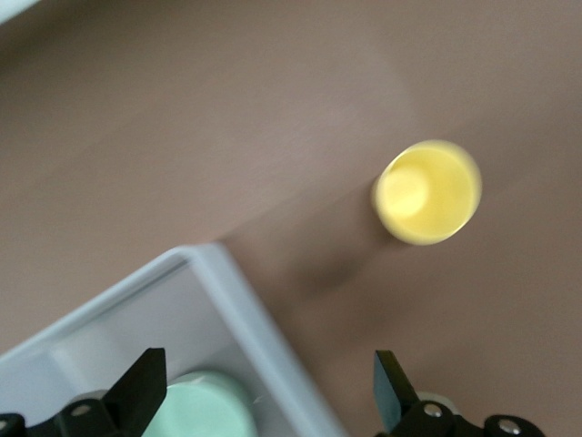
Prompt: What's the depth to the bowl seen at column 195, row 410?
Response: 34.9 centimeters

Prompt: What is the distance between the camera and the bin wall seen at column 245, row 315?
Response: 29.1 centimeters

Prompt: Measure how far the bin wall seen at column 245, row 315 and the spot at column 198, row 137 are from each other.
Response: 18.3 centimeters

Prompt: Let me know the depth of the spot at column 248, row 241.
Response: 36.4 centimeters

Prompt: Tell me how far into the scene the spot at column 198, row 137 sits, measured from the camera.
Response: 35.4 centimeters

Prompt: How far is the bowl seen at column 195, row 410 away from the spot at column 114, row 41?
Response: 37.5 centimeters

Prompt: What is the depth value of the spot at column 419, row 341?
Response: 37.0 centimeters

